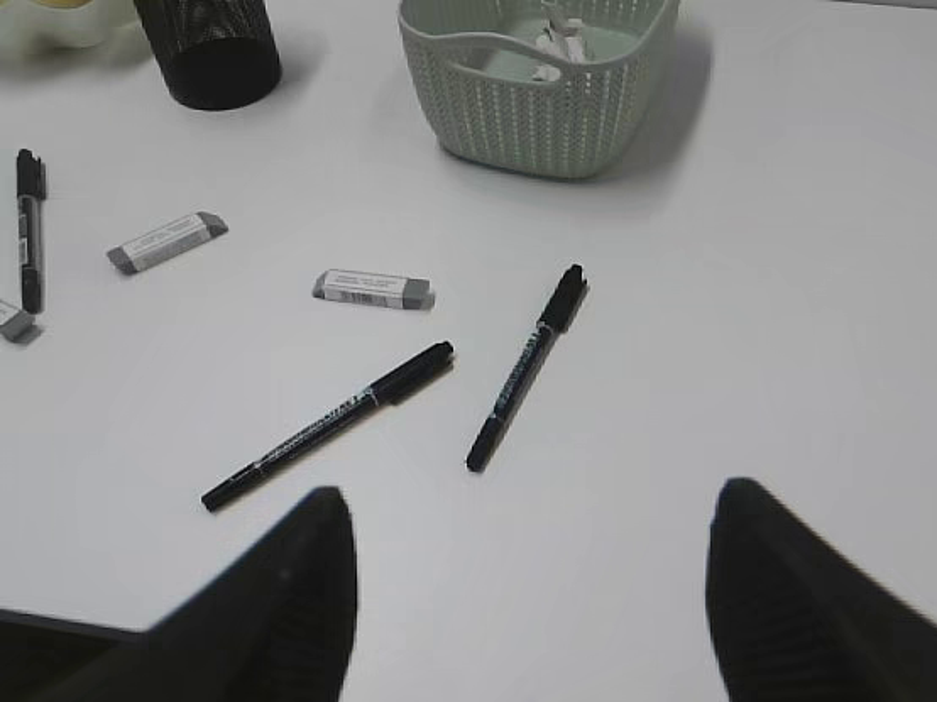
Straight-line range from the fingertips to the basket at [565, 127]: 15.3 inches.
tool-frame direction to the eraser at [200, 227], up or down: Down.
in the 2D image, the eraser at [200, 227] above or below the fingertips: Above.
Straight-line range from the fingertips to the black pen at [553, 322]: 12.6 inches.
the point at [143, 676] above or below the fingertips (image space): Below.
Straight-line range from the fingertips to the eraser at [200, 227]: 16.6 inches.
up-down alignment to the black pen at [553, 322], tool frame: Down by 3.2 inches.
